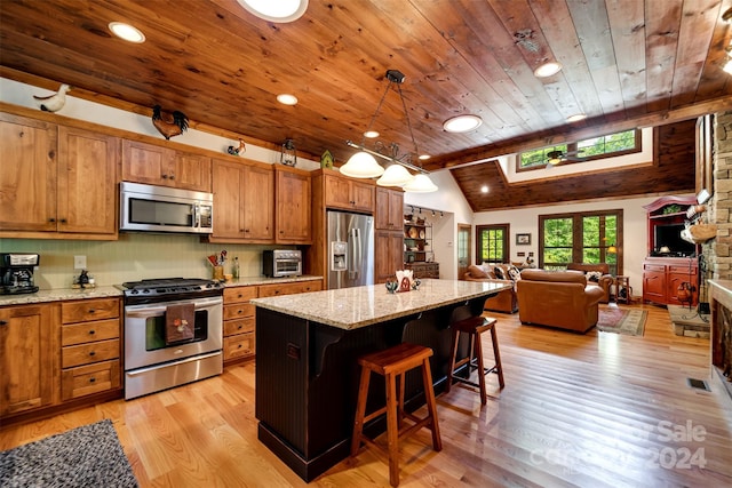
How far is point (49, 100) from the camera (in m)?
2.54
